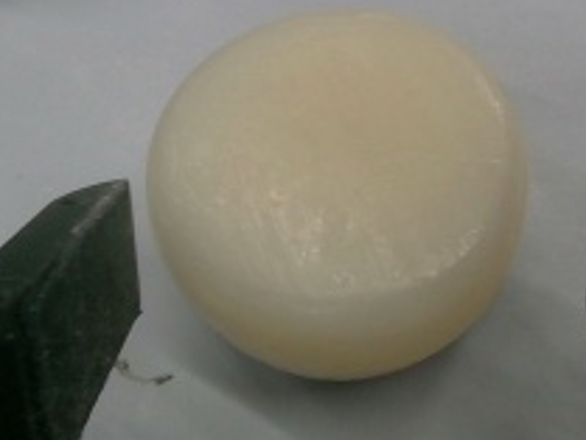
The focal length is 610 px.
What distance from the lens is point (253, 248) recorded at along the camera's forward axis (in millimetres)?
94

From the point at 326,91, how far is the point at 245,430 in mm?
63

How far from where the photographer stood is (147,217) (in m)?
0.139

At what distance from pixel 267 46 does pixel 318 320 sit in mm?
53

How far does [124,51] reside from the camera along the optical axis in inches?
6.46

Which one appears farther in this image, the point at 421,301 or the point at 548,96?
the point at 548,96

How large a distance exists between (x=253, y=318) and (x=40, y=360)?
1.32 inches

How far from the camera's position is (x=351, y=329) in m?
0.090

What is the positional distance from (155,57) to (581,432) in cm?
13.0

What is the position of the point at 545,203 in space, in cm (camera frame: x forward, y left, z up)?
(12.4, -5.2, 0.4)

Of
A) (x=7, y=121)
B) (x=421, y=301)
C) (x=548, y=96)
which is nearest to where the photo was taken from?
(x=421, y=301)

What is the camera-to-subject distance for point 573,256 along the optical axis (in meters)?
0.118

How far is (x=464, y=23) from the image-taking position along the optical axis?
0.489 ft

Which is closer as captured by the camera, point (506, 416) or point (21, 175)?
point (506, 416)

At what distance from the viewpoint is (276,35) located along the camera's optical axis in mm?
114

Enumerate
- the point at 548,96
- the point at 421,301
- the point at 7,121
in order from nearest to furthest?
1. the point at 421,301
2. the point at 548,96
3. the point at 7,121

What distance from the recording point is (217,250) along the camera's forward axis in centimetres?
9.6

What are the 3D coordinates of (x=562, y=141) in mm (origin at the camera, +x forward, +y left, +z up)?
(130, -59, 17)

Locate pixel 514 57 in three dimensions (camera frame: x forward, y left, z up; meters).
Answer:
(0.142, -0.053, 0.039)

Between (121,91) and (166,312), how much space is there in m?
0.063

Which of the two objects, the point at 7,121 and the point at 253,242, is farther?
the point at 7,121

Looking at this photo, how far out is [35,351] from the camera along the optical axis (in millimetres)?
66

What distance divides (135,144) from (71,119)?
0.021 metres
